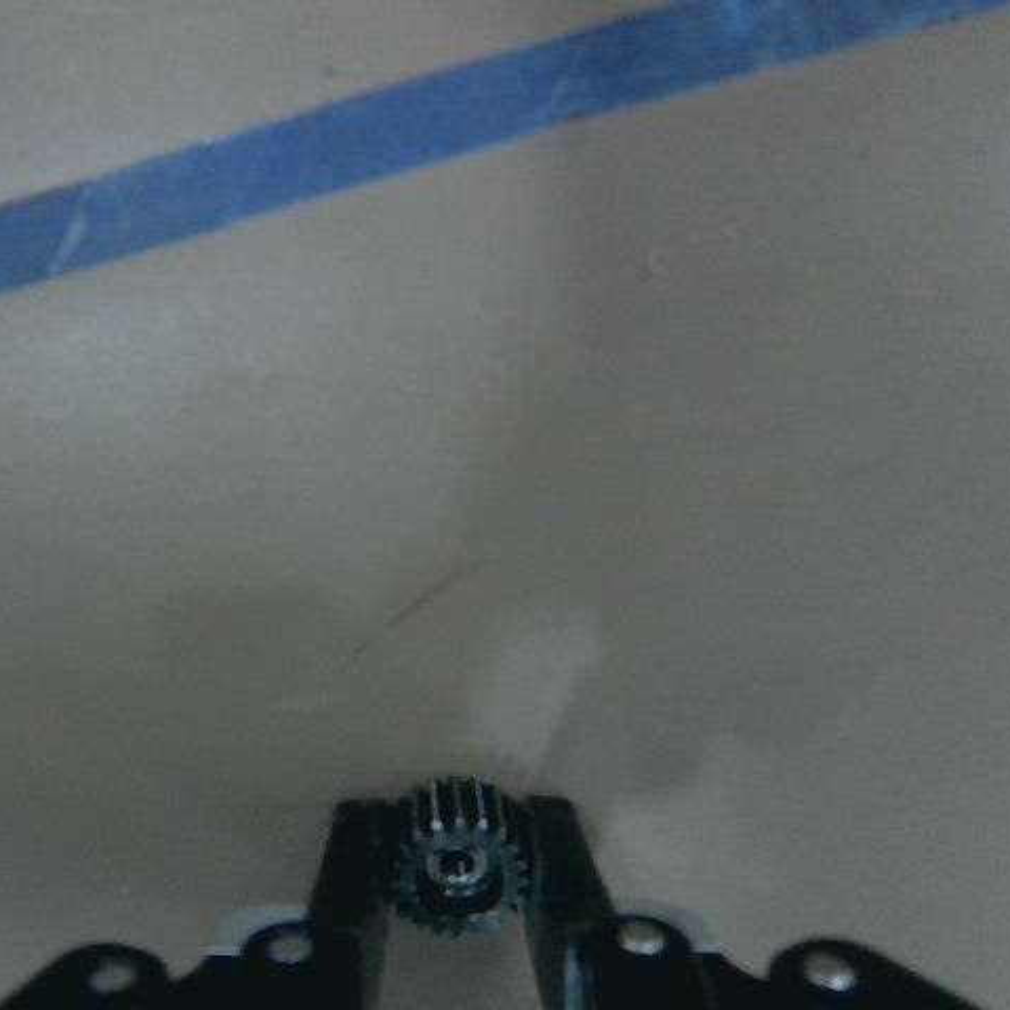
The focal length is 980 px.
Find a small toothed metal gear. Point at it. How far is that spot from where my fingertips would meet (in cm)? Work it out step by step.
Where the fingertips would meet: at (447, 858), depth ~ 16.0 cm
Small toothed metal gear: at (461, 878), depth ~ 14.9 cm
Forward = object depth - fingertip depth = 14.9 - 16.0 = -1.1 cm
Right of the fingertips ~ 0.1 cm
Down from the fingertips ~ -0.1 cm
Distance = sqrt(forward**2 + right**2 + down**2) = sqrt((-1.1)**2 + 0.1**2 + (-0.1)**2) = 1.1 cm
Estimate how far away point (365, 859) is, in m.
0.137
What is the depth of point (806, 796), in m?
0.154
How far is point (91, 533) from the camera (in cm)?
13.7
